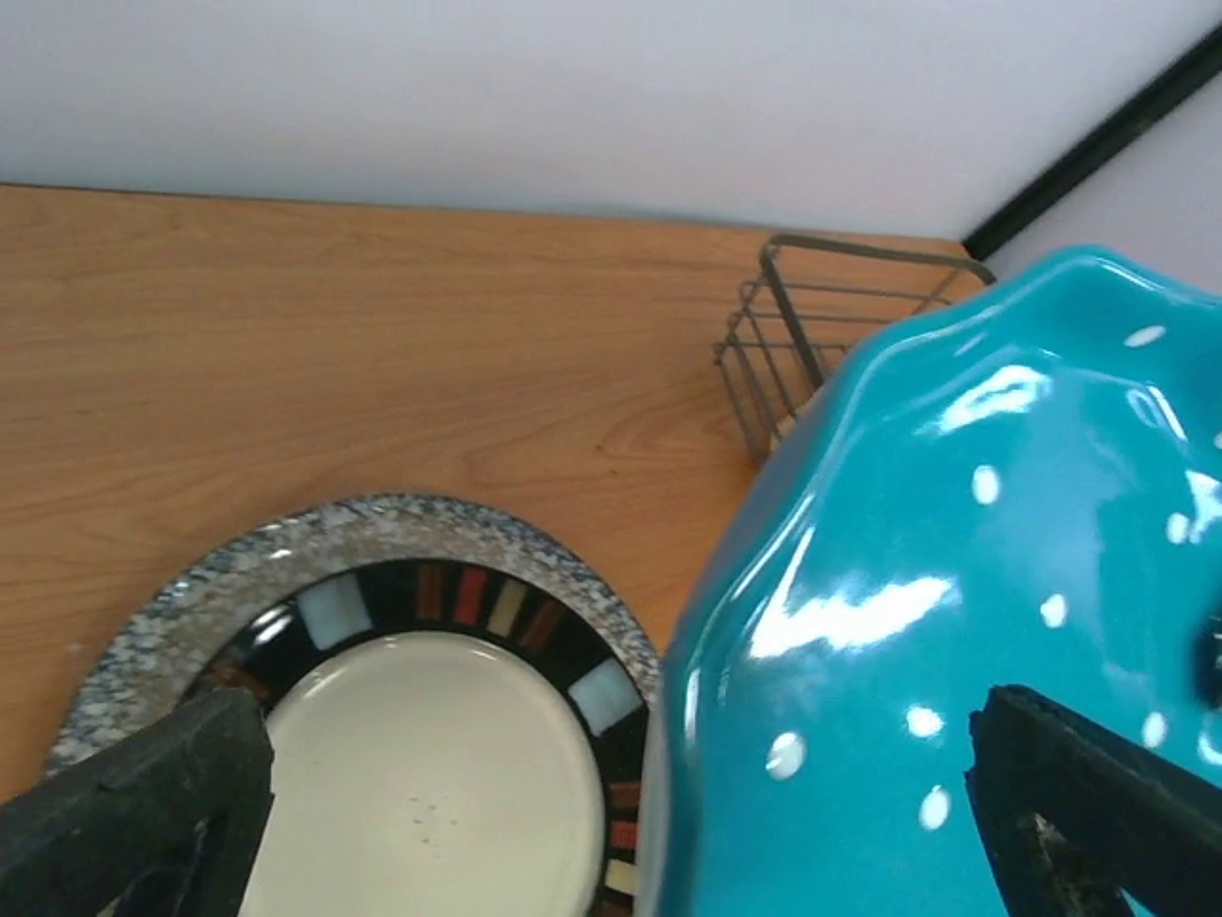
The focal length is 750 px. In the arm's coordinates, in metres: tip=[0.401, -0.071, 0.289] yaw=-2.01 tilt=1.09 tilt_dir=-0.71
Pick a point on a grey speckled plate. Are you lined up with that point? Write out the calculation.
Grey speckled plate: pixel (287, 545)
Spot straight below the gripper: (310, 879)
Offset right in the picture ≈ -0.040 m
Offset up in the picture ≈ 0.134 m
Picture right, in the arm's axes = (cos(yaw), sin(yaw)) = (cos(-2.01), sin(-2.01)) = (-0.425, -0.905)
Picture up, in the arm's axes = (-sin(yaw), cos(yaw)) = (0.905, -0.425)
Move = offset right × picture right + offset up × picture up = -0.040 × (-0.425, -0.905) + 0.134 × (0.905, -0.425) = (0.138, -0.021) m
Goal = tip + move = (0.401, -0.071) + (0.138, -0.021) = (0.539, -0.092) m
Distance to move = √(0.138² + (-0.021)²) = 0.140 m
Lined up (within 0.02 m)? 0.140 ≥ 0.02, so no
